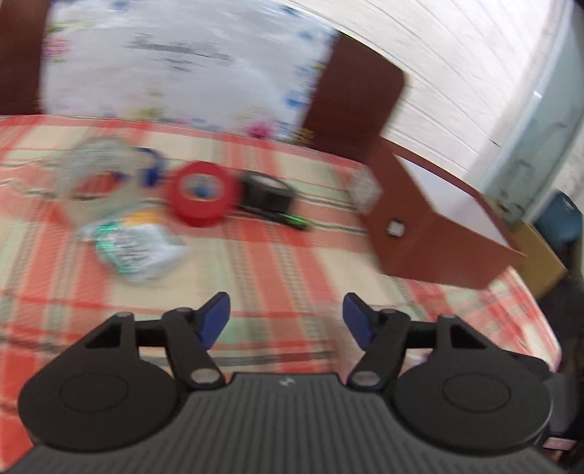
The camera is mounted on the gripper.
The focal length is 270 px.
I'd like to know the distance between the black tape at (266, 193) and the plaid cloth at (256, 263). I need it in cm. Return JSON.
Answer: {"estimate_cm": 7.9}
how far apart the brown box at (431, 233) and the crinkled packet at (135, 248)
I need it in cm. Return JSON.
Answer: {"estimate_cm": 28.0}
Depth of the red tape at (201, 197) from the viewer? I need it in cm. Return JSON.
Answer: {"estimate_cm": 25.0}
